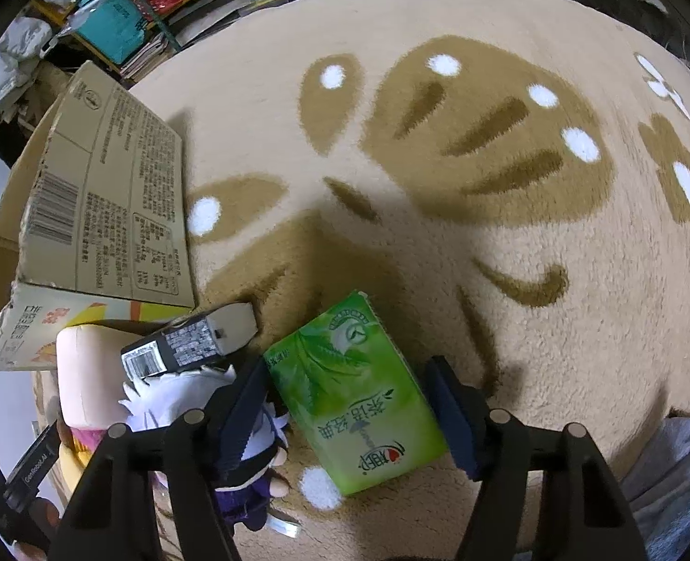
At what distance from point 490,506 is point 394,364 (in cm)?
6.4

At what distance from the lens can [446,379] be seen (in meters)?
0.093

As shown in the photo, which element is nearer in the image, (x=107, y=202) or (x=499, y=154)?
(x=107, y=202)

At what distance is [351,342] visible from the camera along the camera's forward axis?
0.106 m

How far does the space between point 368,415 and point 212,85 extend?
283mm

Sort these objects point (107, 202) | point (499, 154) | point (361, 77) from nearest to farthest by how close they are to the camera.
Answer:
point (107, 202)
point (499, 154)
point (361, 77)

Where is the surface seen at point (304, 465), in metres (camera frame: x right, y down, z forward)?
(-0.022, 0.098, 0.128)

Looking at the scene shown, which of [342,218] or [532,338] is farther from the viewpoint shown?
[342,218]

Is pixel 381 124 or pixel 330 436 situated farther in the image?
pixel 381 124

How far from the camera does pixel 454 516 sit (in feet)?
0.337

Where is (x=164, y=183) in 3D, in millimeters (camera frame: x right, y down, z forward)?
(-113, -61, 146)

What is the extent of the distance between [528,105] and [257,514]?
0.973 feet

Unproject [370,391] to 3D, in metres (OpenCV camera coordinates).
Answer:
(0.010, 0.042, 0.101)

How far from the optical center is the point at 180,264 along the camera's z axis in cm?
14.6

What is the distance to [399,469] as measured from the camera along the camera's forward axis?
0.093 meters

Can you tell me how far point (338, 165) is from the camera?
14.8cm

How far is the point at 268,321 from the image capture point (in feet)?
0.470

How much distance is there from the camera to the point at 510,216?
0.403 feet

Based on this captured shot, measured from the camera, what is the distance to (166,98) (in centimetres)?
21.8

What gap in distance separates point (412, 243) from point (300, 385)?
0.081 meters

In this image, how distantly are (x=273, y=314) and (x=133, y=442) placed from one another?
94 millimetres

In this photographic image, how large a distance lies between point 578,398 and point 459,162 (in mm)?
139

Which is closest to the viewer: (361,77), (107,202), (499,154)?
(107,202)
